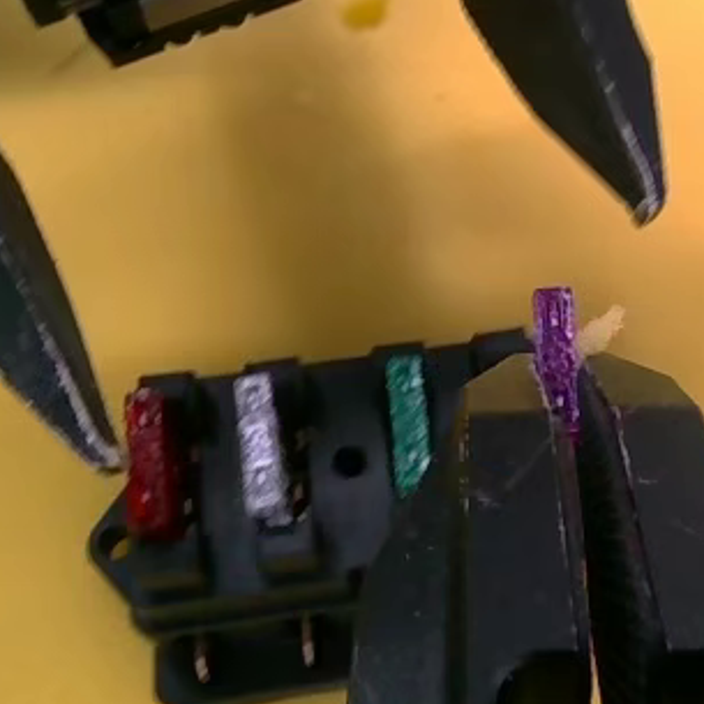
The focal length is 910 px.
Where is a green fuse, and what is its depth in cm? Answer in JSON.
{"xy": [402, 370], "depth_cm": 13.9}
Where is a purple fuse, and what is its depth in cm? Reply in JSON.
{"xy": [557, 361], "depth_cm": 9.1}
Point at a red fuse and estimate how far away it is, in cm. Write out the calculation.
Position in the image: (158, 462)
Edge pixels: (154, 391), (154, 538)
Apparent size = 538 − 391 = 147 px
Actual size ≈ 2.1 cm
Depth = focal length × actual size ÷ apparent size = 910 × 2.1 ÷ 147 = 13.0 cm
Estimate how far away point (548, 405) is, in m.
0.081
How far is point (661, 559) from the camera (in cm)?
6.5
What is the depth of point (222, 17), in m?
0.149
